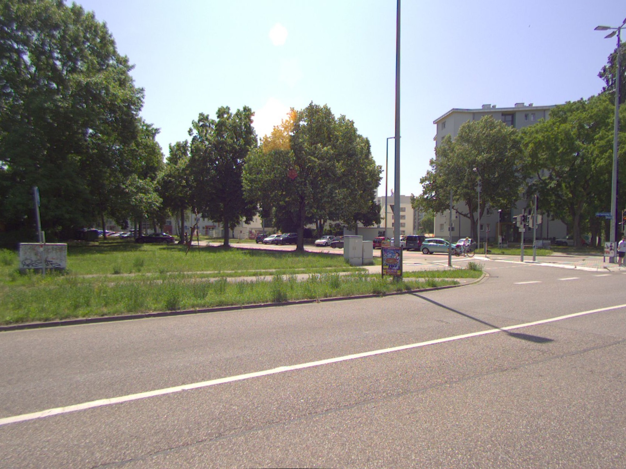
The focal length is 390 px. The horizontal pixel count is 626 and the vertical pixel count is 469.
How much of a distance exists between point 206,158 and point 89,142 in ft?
35.9

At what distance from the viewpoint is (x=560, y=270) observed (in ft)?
58.3

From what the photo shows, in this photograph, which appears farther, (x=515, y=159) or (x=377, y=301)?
(x=515, y=159)

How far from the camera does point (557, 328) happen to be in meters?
6.72

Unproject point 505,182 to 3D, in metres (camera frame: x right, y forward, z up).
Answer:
(25.11, 51.96, 6.60)

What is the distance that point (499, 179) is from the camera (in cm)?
5108

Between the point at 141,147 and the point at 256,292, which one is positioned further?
the point at 141,147

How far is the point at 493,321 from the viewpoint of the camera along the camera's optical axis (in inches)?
277

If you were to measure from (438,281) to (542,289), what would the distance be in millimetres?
2866

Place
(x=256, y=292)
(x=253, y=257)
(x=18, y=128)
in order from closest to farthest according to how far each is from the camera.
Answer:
(x=256, y=292)
(x=253, y=257)
(x=18, y=128)

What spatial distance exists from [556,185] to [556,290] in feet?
185

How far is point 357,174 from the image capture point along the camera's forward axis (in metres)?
31.9

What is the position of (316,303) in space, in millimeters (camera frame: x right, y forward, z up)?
(66, 8954, -1536)

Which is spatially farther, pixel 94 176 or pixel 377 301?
pixel 94 176

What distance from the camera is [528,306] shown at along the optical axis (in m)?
8.59

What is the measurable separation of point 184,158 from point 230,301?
3873cm

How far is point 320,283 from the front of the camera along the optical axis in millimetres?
10883

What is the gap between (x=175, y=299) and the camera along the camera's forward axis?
7.85 meters

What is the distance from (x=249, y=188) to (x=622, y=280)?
2306cm

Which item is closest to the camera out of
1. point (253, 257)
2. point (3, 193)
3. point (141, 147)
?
point (253, 257)

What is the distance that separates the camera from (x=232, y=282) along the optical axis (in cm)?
977

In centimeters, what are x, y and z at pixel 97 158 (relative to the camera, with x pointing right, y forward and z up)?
(-1867, 3246, 636)

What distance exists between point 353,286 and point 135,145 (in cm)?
3674
